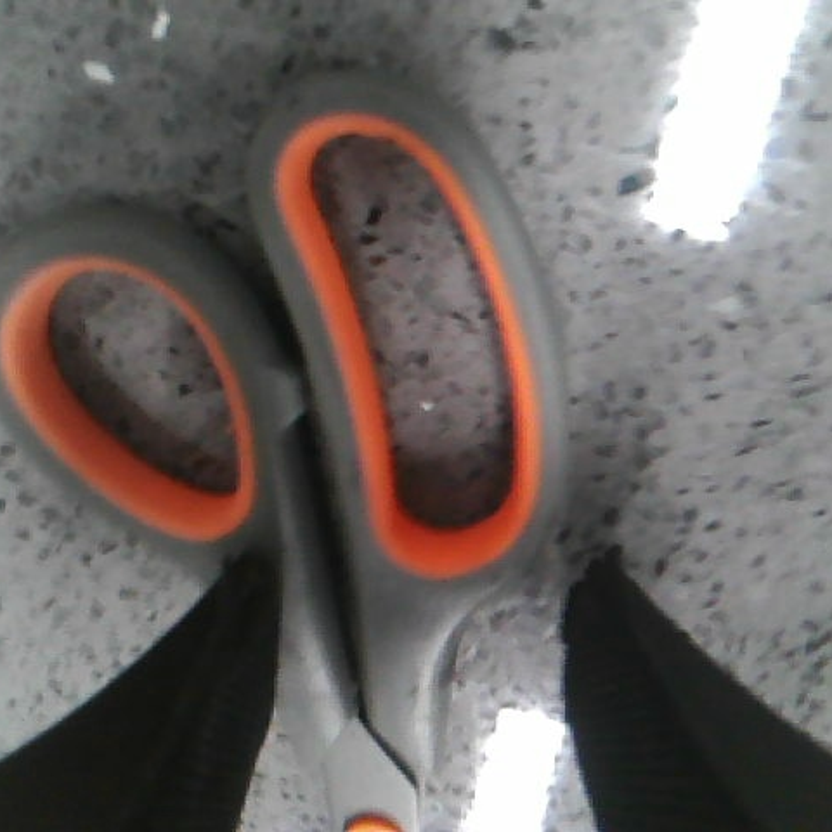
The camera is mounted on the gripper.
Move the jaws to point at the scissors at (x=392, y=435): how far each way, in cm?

Just 0.4 centimeters to the left and 2.1 centimeters up.

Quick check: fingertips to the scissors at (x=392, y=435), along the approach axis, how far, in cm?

1.6 centimeters along the approach axis.

